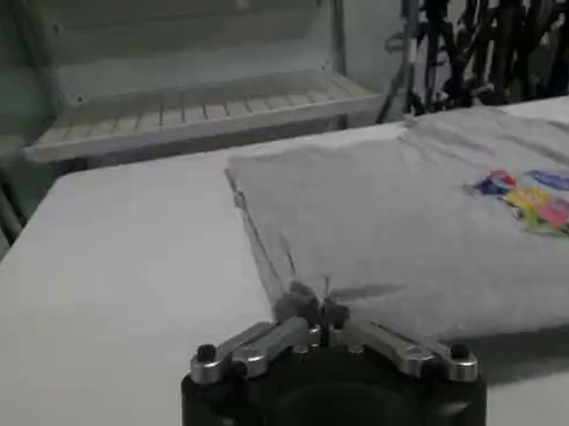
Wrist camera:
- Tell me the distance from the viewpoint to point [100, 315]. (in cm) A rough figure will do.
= 33
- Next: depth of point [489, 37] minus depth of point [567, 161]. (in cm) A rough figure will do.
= 66
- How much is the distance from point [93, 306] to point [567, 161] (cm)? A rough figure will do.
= 58
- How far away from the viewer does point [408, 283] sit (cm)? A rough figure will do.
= 32
